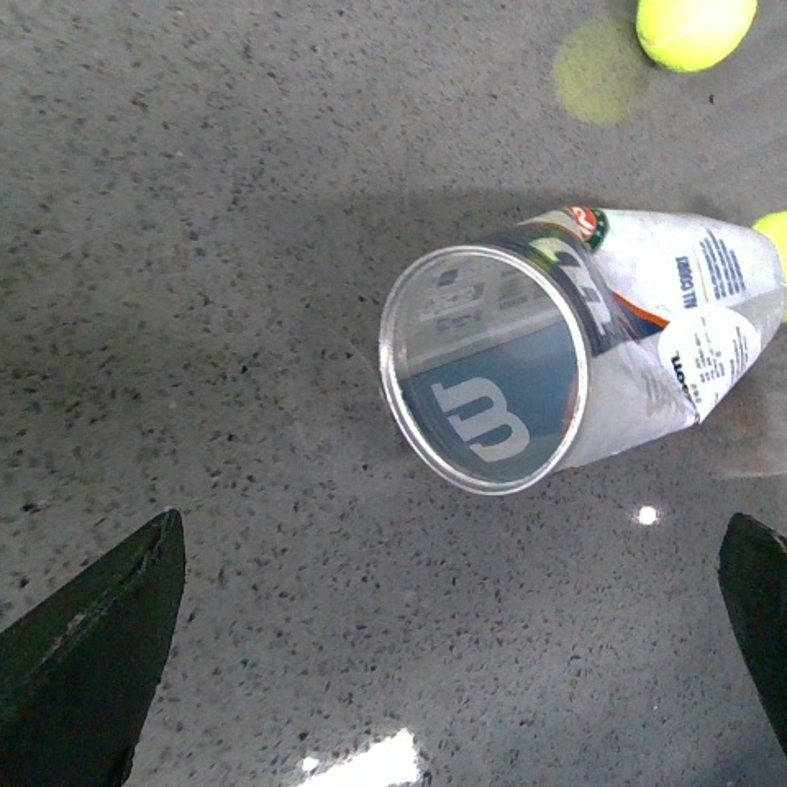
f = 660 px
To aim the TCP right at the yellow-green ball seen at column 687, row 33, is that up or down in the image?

Up

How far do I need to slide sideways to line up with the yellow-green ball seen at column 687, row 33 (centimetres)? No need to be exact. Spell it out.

Seventeen centimetres right

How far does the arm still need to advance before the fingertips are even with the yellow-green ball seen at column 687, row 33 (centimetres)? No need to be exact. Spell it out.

Thirty-six centimetres

